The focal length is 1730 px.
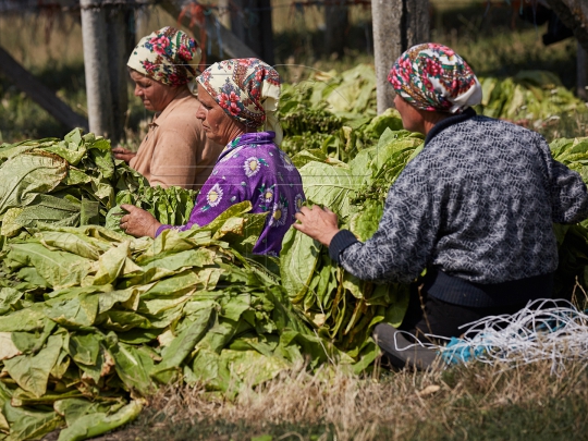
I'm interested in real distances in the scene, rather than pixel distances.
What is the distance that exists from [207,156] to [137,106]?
1387 centimetres

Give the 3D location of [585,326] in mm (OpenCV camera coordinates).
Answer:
(1200, 435, 7165)

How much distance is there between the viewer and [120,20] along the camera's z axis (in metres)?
15.5

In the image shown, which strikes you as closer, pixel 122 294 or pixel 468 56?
pixel 122 294

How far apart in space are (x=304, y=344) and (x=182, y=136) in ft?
8.54

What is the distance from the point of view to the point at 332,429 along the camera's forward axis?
20.8 feet

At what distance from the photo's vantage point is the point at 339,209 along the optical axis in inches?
333

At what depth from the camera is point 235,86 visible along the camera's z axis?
820cm

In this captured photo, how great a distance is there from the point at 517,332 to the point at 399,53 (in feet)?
18.2

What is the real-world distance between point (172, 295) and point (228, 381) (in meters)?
0.67

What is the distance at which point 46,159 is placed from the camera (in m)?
9.34

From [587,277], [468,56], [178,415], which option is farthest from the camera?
[468,56]

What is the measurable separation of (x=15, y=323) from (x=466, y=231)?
6.26ft

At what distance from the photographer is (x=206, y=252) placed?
7685mm

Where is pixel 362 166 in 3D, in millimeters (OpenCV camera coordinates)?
(358, -287, 9133)

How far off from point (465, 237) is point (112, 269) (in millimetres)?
1572

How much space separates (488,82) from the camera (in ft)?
58.2

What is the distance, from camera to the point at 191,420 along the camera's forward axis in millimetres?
6595

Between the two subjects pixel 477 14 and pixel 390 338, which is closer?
pixel 390 338

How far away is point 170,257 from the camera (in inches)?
303

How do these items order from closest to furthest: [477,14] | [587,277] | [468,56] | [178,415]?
1. [178,415]
2. [587,277]
3. [468,56]
4. [477,14]

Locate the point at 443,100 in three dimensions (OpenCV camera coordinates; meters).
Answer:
(0.59, -0.48, 6.90)
